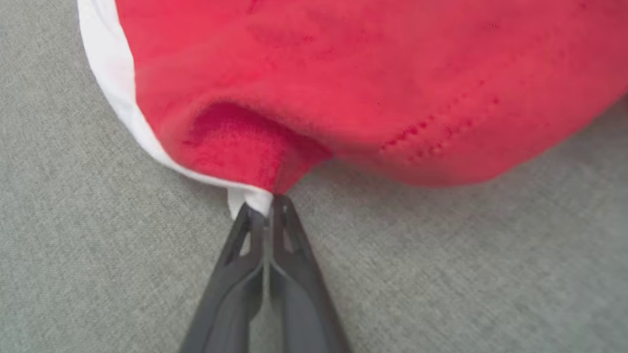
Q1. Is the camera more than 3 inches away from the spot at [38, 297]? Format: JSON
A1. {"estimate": true}

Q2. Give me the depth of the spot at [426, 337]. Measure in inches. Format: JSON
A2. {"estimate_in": 3.7}

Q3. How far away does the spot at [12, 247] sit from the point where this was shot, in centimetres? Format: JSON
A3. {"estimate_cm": 12.9}

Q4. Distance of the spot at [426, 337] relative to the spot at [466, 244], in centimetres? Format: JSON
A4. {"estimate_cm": 2.7}

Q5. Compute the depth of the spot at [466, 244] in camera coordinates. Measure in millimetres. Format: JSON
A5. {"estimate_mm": 105}

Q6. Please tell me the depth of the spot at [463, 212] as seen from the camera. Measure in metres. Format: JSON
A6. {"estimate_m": 0.109}

